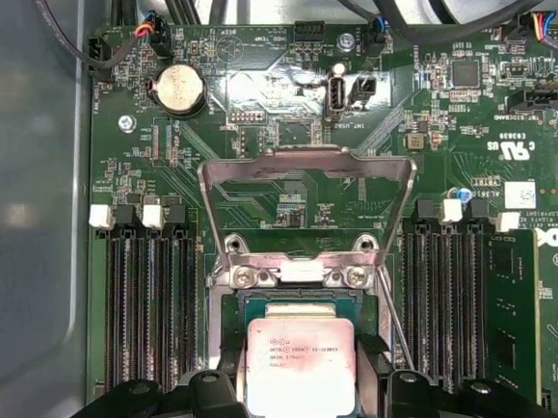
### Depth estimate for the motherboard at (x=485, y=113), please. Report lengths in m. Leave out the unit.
0.164

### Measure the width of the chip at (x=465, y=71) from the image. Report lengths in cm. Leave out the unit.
1.1

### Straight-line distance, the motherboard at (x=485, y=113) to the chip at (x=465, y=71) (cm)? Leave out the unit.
2.0

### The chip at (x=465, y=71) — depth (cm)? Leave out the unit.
16.4

